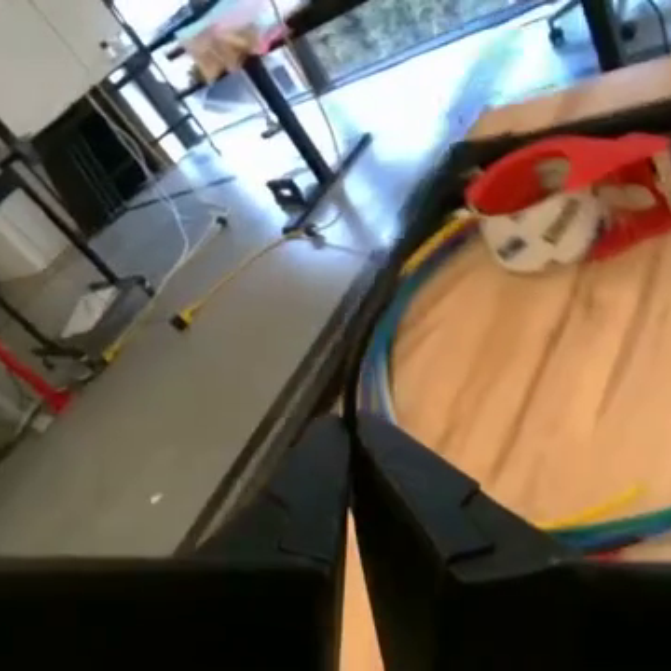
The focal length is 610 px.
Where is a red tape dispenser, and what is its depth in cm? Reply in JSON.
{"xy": [576, 196], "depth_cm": 38.9}
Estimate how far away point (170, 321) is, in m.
2.984
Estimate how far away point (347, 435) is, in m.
0.092
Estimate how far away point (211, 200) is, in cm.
400.1
